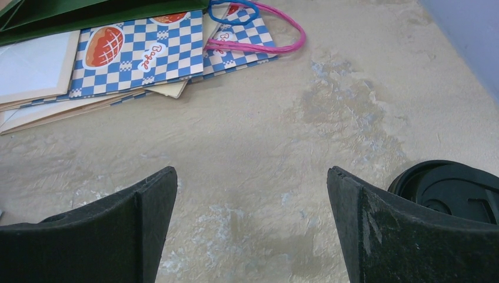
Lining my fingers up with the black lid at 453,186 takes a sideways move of 5.6 inches to the right.
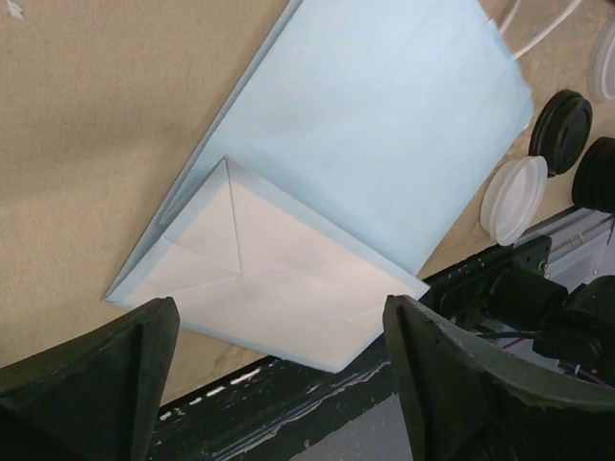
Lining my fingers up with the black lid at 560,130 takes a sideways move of 10.2 inches to the right.
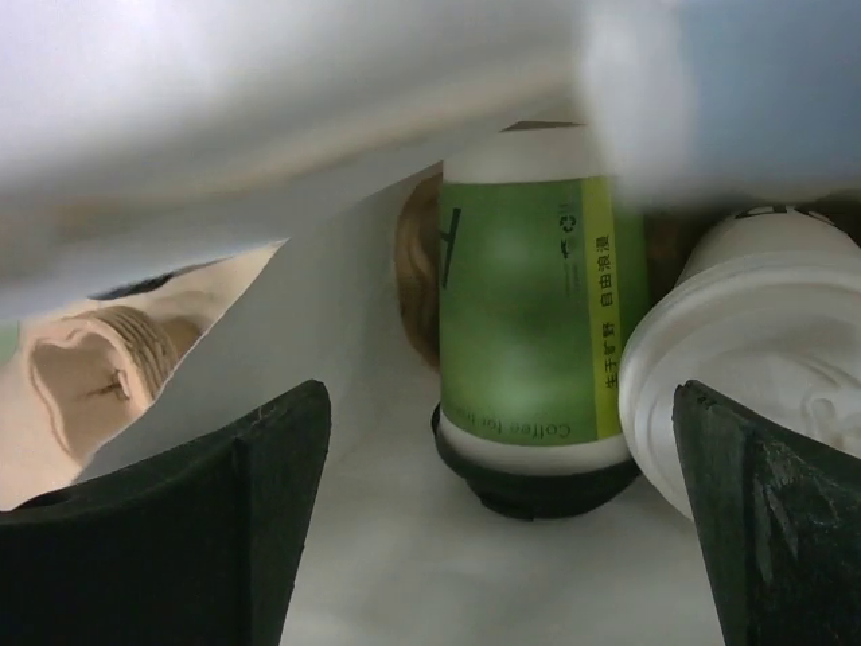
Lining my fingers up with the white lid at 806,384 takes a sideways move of 3.2 inches to the right.
